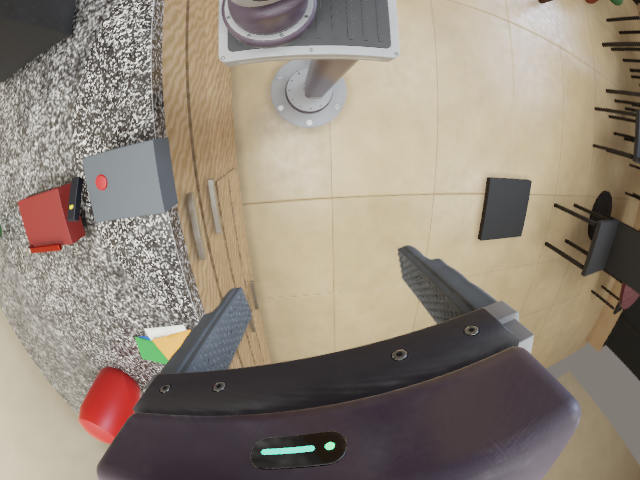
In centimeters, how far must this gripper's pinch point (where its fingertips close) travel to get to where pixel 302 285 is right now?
144.6

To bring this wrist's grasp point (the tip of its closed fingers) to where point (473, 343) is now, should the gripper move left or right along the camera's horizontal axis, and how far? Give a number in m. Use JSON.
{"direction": "right", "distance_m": 0.037}

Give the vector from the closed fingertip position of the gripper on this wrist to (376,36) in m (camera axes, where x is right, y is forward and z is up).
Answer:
(0.079, 0.119, 0.320)

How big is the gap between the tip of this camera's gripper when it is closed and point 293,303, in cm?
152.3

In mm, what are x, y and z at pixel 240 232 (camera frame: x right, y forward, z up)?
(-377, 1243, 36)

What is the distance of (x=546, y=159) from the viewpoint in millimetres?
1418

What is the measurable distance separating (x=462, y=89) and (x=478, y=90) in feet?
0.40

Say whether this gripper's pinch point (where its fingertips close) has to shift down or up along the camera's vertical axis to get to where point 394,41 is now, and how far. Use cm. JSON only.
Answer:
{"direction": "up", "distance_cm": 31.8}

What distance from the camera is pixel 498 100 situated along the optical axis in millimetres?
1242

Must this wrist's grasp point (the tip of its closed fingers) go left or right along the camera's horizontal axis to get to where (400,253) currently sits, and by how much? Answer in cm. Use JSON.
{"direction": "right", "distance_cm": 5.1}

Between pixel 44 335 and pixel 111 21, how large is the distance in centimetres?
101.4

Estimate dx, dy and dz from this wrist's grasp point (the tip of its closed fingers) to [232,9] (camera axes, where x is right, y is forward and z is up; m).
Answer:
(-0.106, 0.044, 0.306)

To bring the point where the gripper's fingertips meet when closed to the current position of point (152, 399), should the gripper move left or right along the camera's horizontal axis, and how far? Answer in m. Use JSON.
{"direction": "left", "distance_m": 0.052}

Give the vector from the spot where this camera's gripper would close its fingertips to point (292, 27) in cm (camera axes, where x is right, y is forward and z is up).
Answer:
(-3.7, 8.7, 30.3)

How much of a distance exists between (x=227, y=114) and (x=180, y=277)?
2.791 feet

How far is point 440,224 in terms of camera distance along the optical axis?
5.034 ft

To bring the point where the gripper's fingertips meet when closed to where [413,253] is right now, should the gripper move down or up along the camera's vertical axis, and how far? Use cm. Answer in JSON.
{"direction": "up", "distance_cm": 2.2}

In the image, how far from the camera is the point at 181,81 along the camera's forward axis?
0.54 meters

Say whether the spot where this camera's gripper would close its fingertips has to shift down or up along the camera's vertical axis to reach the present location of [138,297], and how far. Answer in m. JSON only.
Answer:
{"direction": "down", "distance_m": 0.107}

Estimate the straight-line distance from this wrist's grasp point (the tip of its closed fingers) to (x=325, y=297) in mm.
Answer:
1509
